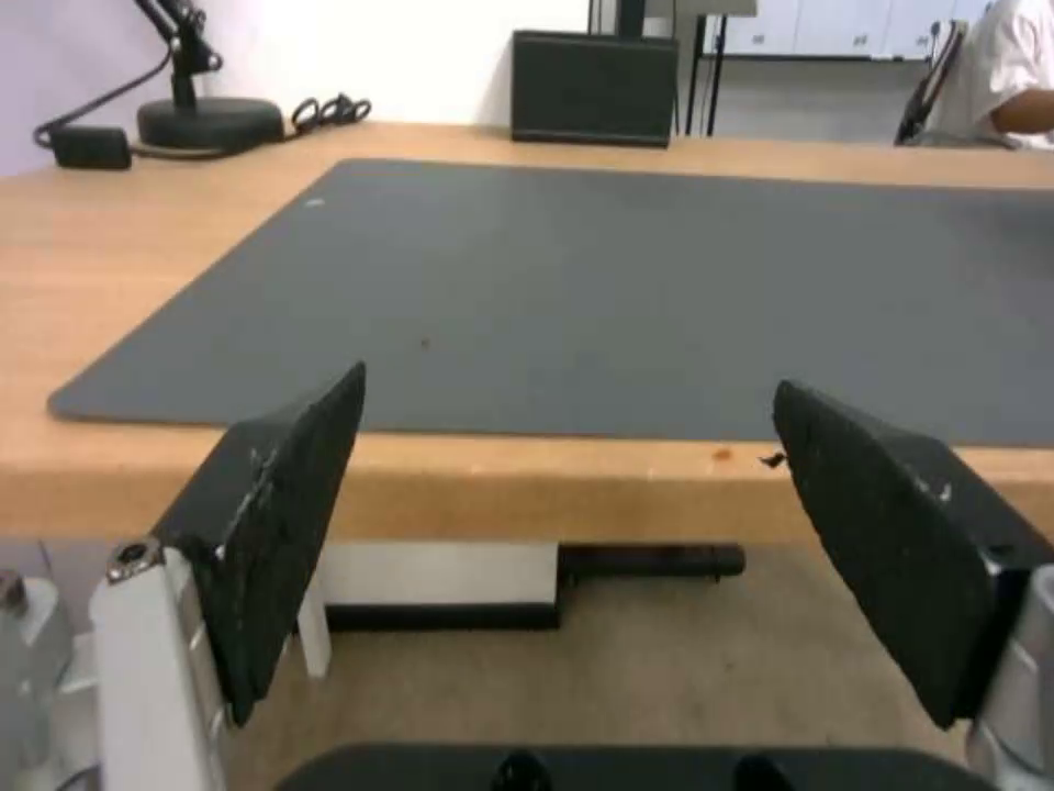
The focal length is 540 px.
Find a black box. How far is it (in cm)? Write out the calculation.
Position in the image: (583, 89)
Opposite edges: (512, 85), (674, 92)
Size in the image = √((674 − 512)² + (92 − 85)²) = 162 px
Physical size ≈ 20.2 cm
Distance from the camera = focal length × physical size / size in the image = 540 × 20.2 / 162 = 67.3 cm
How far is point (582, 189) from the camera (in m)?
0.489
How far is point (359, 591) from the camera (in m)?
1.109
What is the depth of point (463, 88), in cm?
76.7
